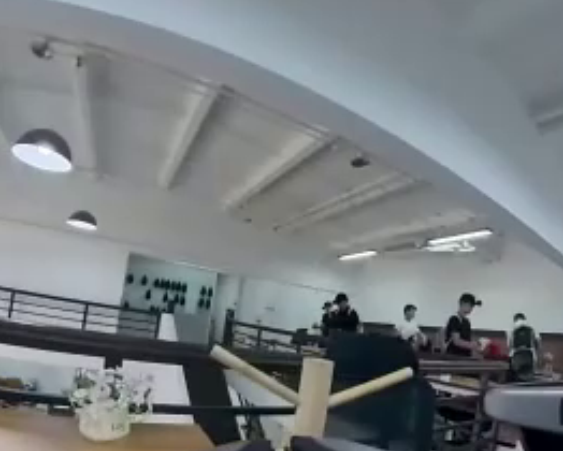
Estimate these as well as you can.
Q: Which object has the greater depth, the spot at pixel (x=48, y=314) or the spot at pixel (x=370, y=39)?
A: spot at pixel (x=48, y=314)
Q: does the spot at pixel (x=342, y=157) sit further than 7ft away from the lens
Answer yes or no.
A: Yes
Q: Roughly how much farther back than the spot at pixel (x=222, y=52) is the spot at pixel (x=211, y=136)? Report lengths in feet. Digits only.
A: 11.7
